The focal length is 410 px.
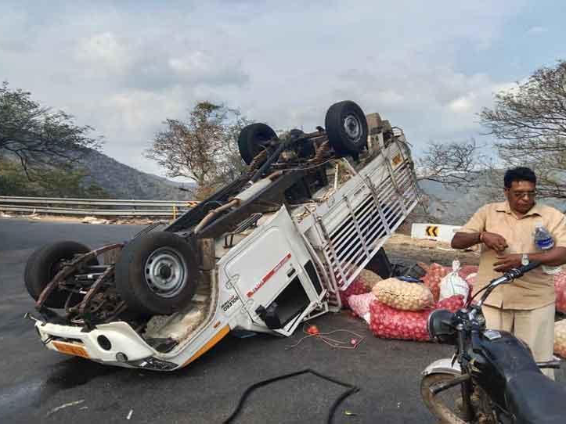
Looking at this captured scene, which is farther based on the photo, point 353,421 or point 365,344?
point 365,344

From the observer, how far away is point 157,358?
3172mm

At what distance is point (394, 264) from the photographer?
6.07 meters

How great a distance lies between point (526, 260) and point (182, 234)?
2.84 m

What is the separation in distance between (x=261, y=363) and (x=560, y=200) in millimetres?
10187

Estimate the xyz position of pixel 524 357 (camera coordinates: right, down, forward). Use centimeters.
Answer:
(99, 59, 166)

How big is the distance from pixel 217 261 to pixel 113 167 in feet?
169

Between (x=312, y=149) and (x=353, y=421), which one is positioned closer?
(x=353, y=421)

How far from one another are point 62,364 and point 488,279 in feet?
12.1

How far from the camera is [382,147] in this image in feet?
18.6

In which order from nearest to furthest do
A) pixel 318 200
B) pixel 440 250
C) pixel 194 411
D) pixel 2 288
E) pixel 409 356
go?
pixel 194 411 → pixel 409 356 → pixel 318 200 → pixel 2 288 → pixel 440 250

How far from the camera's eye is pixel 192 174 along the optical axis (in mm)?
21492

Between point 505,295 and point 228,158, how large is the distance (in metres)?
19.0

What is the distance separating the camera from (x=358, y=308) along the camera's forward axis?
15.4 feet

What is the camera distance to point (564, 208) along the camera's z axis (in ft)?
35.5

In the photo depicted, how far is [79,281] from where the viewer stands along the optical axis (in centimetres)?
366

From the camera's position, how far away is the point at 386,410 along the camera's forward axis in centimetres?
286

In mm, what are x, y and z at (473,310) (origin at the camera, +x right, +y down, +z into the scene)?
(909, 469, 1951)

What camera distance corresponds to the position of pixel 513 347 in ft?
5.63

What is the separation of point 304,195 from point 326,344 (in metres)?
1.99

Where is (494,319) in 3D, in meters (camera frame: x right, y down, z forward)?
(1.22, 0.62, 2.35)

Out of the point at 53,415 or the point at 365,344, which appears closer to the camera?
the point at 53,415

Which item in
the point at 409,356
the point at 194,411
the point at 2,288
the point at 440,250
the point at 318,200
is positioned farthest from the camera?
the point at 440,250
